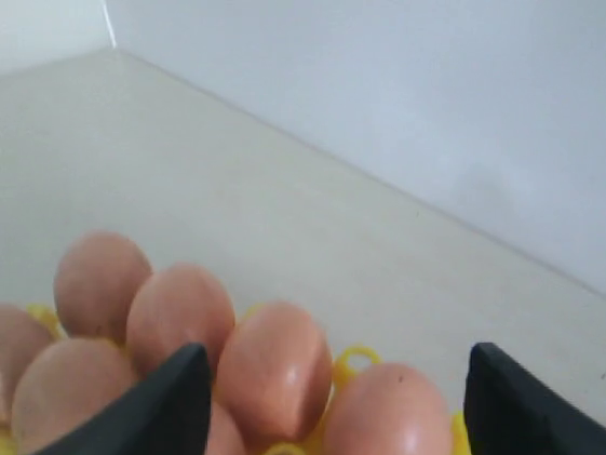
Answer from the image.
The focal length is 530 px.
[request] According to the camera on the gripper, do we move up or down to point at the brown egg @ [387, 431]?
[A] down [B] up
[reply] A
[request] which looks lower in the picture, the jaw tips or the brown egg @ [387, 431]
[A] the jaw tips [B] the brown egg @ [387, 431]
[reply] B
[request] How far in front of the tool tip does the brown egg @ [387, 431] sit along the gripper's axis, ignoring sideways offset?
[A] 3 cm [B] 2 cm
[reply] A
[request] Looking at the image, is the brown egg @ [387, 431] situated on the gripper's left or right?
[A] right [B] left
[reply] A
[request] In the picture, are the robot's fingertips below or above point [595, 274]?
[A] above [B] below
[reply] B
